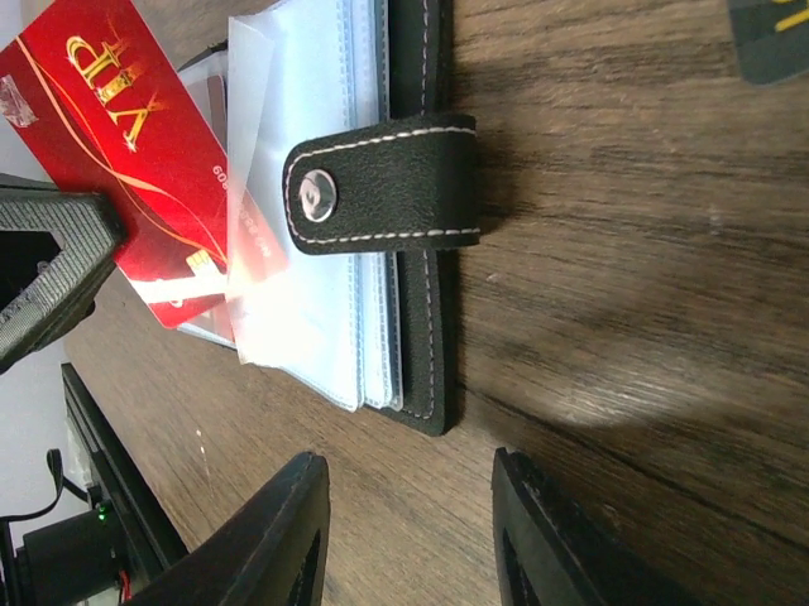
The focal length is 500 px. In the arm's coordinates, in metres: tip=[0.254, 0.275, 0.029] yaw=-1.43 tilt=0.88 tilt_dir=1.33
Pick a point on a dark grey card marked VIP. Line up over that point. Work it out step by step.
Dark grey card marked VIP: at (771, 28)
Going straight down, the gripper lands at: (467, 455)
Error right in the picture: about 0.048 m
Error up in the picture: about 0.072 m
Picture right, in the arm's axes = (cos(yaw), sin(yaw)) = (cos(-1.43), sin(-1.43)) = (0.140, -0.990)
Picture up, in the arm's axes = (-sin(yaw), cos(yaw)) = (0.990, 0.140)
Move = error right * picture right + error up * picture up = 0.048 * (0.140, -0.990) + 0.072 * (0.990, 0.140) = (0.078, -0.037) m
New position = tip + move = (0.254, 0.275) + (0.078, -0.037) = (0.332, 0.238) m
Length of the move = sqrt(0.078^2 + (-0.037)^2) = 0.086 m
Lined up before moving (within 0.02 m)? 0.086 >= 0.02, so no
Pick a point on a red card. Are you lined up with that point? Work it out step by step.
Red card: at (94, 97)
Going straight down, the gripper lands at: (467, 455)
Error right in the picture: about -0.088 m
Error up in the picture: about 0.083 m
Picture right, in the arm's axes = (cos(yaw), sin(yaw)) = (cos(-1.43), sin(-1.43)) = (0.140, -0.990)
Picture up, in the arm's axes = (-sin(yaw), cos(yaw)) = (0.990, 0.140)
Move = error right * picture right + error up * picture up = -0.088 * (0.140, -0.990) + 0.083 * (0.990, 0.140) = (0.070, 0.099) m
New position = tip + move = (0.254, 0.275) + (0.070, 0.099) = (0.324, 0.374) m
Length of the move = sqrt(0.070^2 + 0.099^2) = 0.121 m
Lined up (within 0.02 m)? 0.121 >= 0.02, so no
